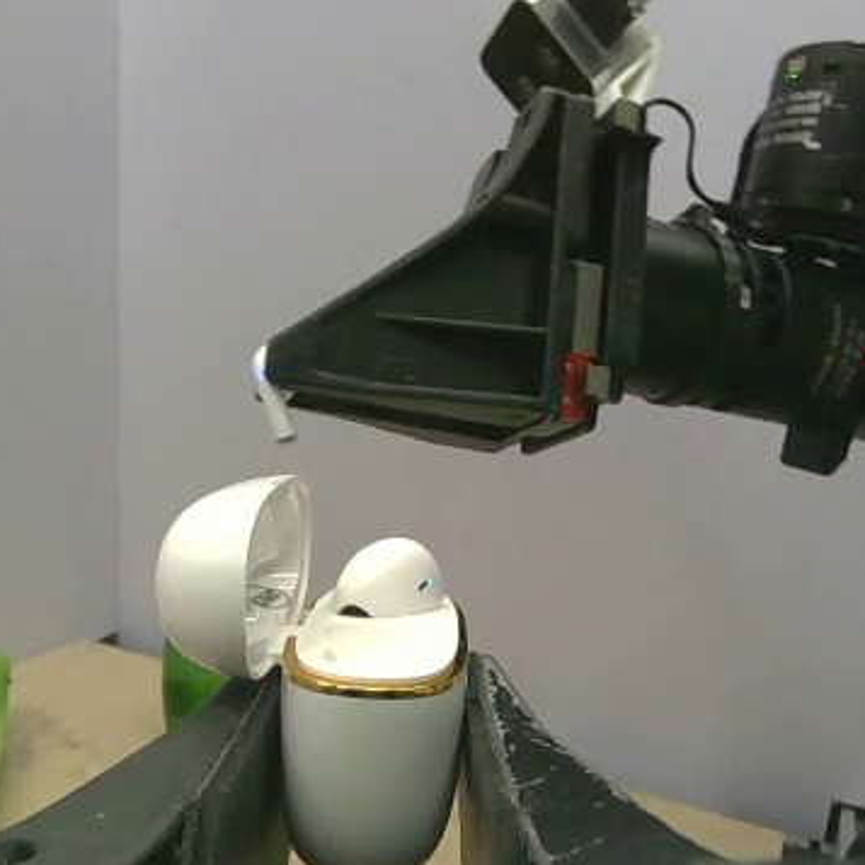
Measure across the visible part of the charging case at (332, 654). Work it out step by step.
Actual span ≈ 5.2 cm
Opposite edges: (231, 486), (441, 835)
Span in the image = √((441 - 231)² + (835 - 486)²) = 407 px
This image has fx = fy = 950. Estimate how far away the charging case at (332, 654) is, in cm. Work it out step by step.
Distance from the camera = focal length · actual span / span in the image = 950 · 5.2 / 407 = 12.1 cm
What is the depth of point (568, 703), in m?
0.83
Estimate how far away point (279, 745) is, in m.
0.12
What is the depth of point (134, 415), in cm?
97.7
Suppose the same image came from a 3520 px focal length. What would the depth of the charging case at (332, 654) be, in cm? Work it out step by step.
Distance from the camera = focal length · actual span / span in the image = 3520 · 5.2 / 407 = 45.0 cm
